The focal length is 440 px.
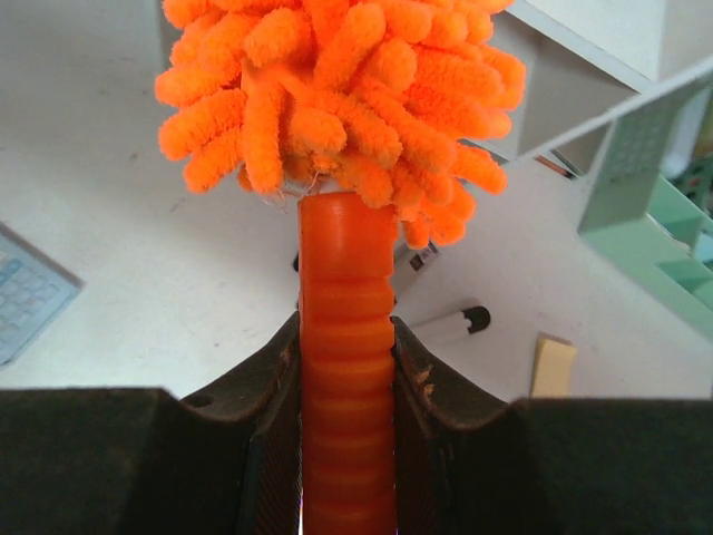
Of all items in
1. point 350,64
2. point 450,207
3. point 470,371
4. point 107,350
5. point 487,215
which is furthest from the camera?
point 487,215

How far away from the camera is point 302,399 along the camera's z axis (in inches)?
4.18

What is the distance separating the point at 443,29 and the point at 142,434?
0.314ft

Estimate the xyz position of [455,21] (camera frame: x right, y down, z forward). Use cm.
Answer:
(2.1, -5.4, 9.4)

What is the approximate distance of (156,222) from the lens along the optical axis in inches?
15.45

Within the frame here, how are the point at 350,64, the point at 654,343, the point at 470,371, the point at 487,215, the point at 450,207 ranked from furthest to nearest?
the point at 654,343 → the point at 487,215 → the point at 470,371 → the point at 450,207 → the point at 350,64

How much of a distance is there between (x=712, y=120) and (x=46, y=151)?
0.72m

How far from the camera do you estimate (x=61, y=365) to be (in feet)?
1.16

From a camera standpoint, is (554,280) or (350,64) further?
(554,280)

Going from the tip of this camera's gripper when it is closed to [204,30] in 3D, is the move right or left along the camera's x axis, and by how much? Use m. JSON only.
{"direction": "left", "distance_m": 0.033}

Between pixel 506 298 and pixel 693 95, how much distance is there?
1.098 feet

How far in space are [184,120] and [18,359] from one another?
0.36m

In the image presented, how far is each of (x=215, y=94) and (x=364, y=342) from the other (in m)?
0.07

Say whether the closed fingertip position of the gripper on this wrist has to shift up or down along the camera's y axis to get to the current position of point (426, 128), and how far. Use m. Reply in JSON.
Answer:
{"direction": "up", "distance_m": 0.048}

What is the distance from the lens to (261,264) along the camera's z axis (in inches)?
16.55

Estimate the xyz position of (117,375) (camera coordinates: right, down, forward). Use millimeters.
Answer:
(-200, 86, 368)

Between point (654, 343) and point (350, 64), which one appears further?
point (654, 343)

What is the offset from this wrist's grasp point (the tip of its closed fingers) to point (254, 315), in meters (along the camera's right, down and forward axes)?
(-0.093, 0.023, 0.263)

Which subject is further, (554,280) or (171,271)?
(554,280)

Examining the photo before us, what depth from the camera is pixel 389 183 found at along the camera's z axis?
9.7cm

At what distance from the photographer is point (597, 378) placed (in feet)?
1.80

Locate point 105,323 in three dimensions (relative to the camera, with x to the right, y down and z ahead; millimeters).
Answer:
(-211, 43, 369)

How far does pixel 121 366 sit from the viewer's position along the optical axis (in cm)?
37.0

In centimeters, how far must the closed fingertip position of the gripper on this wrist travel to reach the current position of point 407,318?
32.4

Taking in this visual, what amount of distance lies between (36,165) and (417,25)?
39.4 centimetres

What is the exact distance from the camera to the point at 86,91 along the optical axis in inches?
15.17

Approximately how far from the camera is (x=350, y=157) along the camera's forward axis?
0.317 ft
